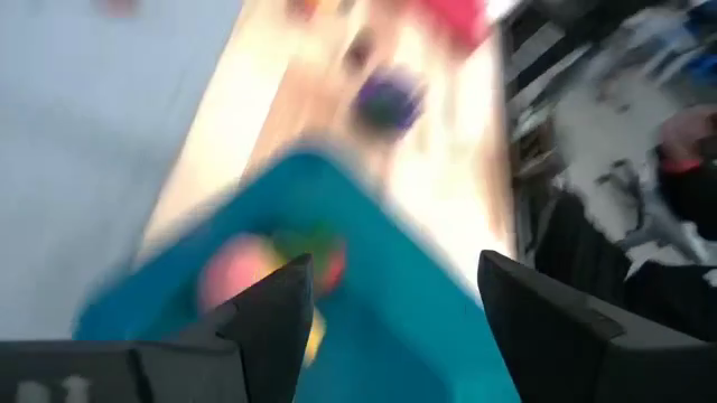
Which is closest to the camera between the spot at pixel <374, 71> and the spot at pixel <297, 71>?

the spot at pixel <297, 71>

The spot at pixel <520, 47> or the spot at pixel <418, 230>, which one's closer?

the spot at pixel <418, 230>

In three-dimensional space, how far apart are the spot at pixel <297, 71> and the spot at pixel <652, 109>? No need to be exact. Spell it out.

five hundred sixteen centimetres

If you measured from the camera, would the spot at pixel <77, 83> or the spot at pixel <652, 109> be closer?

the spot at pixel <77, 83>

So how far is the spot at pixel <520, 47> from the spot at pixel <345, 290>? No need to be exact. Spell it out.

sixty-eight centimetres

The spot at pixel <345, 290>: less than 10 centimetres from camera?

no

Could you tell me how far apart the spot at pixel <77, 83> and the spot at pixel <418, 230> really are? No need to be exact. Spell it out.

twenty-three centimetres

